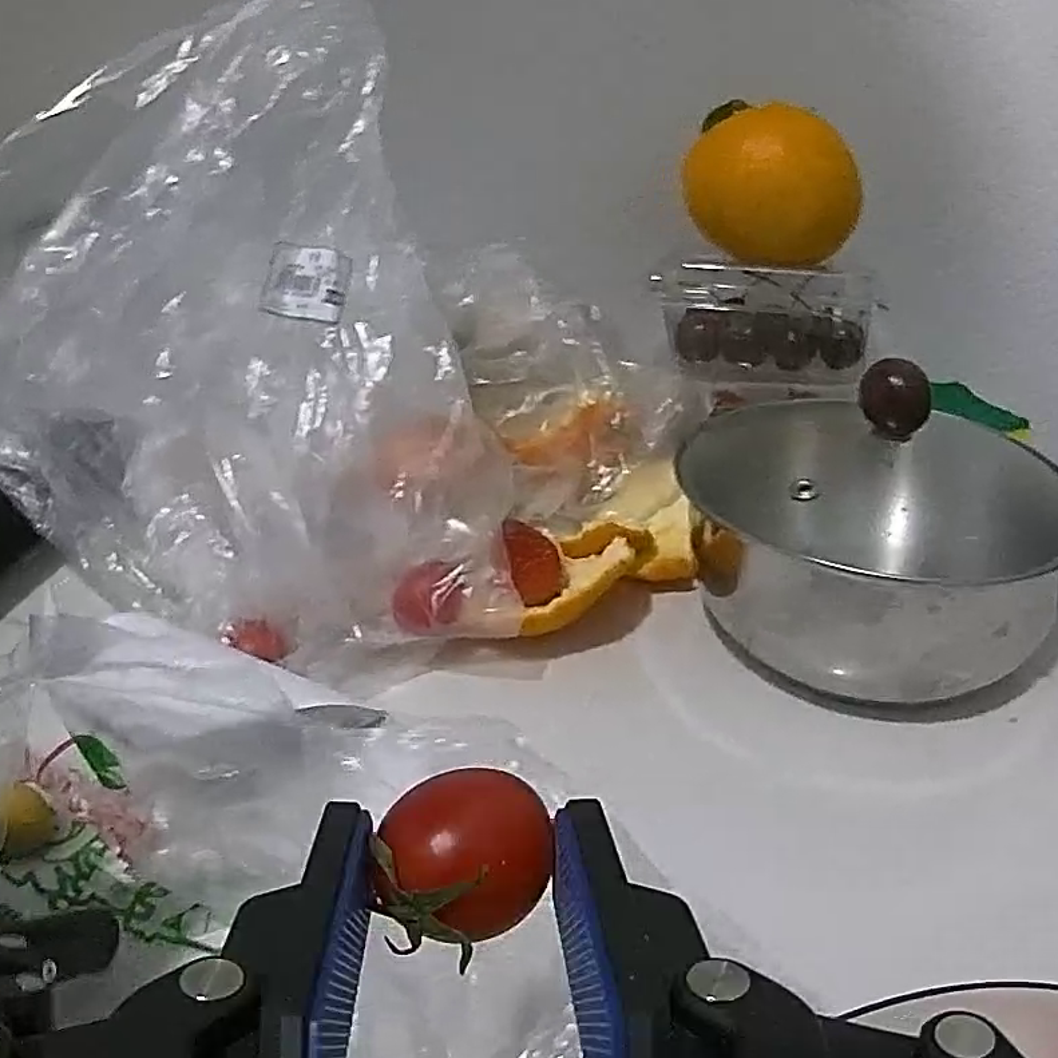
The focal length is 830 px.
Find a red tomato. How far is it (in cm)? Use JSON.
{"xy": [470, 854], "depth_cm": 10.9}
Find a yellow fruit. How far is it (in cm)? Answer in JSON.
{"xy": [22, 813], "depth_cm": 24.1}
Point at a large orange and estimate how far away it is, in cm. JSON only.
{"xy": [771, 182], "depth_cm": 34.3}
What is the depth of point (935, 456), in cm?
29.3
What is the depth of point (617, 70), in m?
0.432
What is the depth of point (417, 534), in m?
0.307
